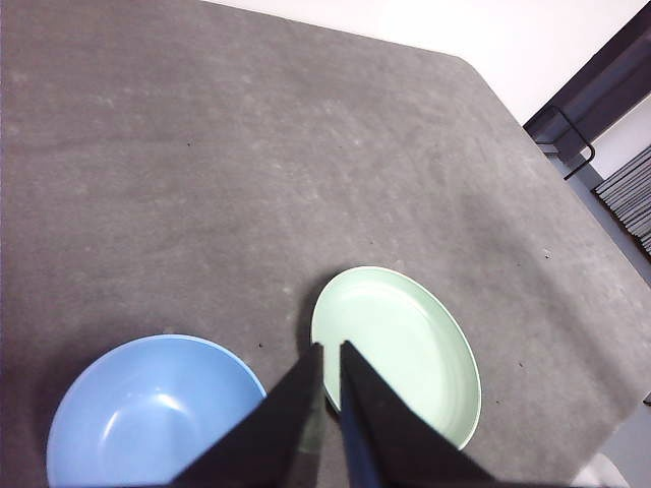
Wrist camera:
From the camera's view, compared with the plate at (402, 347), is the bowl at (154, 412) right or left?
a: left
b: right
a

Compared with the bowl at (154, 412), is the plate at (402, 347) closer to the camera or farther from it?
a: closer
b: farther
b

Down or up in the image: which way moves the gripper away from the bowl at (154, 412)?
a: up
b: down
a

